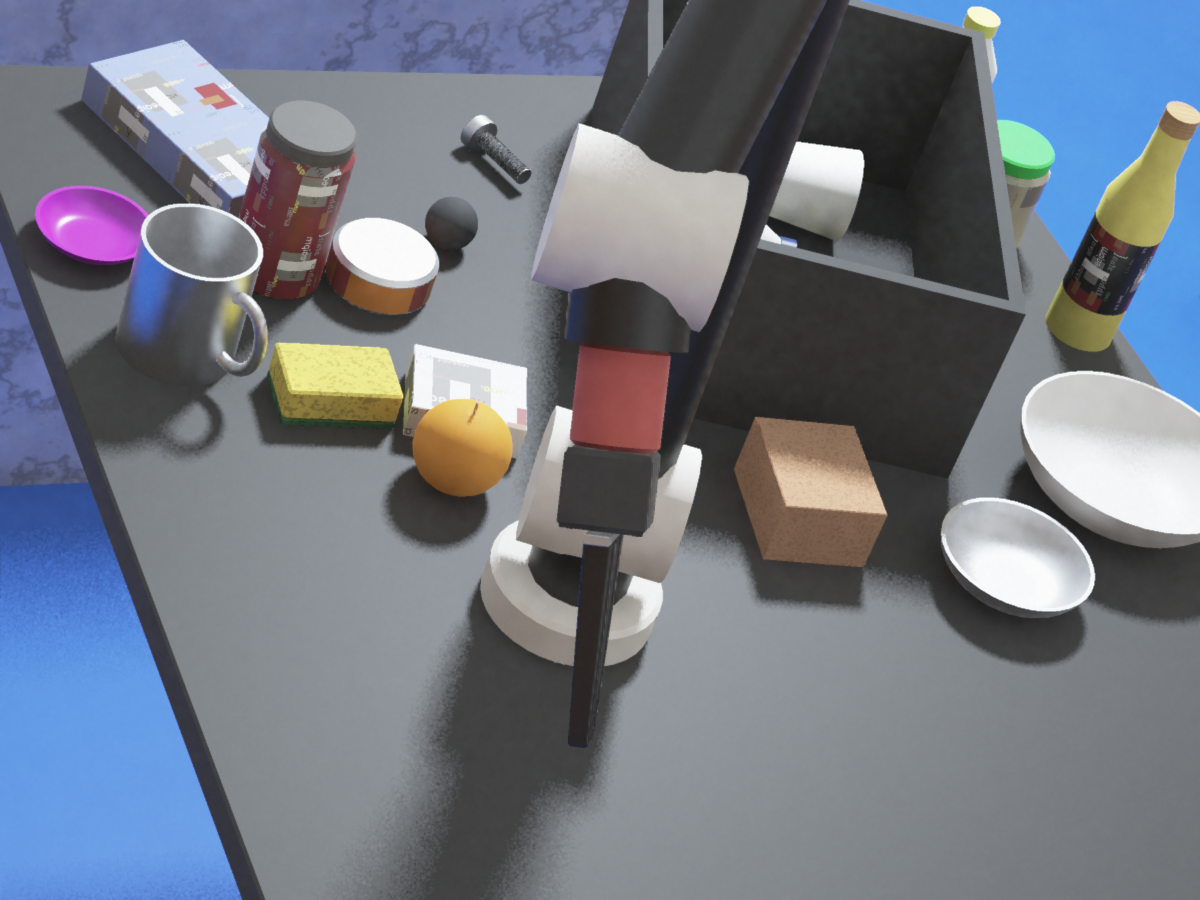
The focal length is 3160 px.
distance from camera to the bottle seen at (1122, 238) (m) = 2.6
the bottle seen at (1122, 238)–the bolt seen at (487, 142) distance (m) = 0.5
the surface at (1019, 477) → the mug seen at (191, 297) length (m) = 0.7
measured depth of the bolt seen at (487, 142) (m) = 2.6
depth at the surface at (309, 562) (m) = 2.2
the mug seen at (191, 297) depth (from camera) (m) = 2.3
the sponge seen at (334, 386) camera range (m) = 2.3
